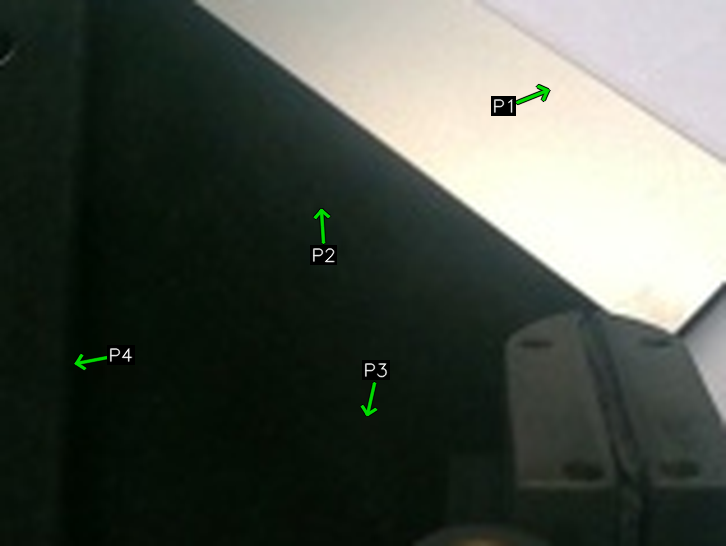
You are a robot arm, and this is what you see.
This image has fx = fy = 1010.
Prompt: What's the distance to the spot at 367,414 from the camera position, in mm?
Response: 96 millimeters

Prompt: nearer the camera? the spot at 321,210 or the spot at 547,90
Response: The spot at 321,210

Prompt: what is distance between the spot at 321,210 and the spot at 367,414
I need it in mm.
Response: 29 millimeters

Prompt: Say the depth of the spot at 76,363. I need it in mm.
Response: 101 millimeters

